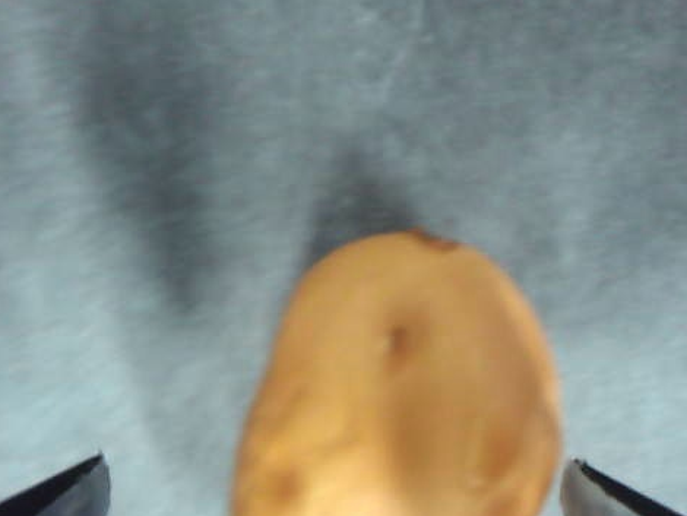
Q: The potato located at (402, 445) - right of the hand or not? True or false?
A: True
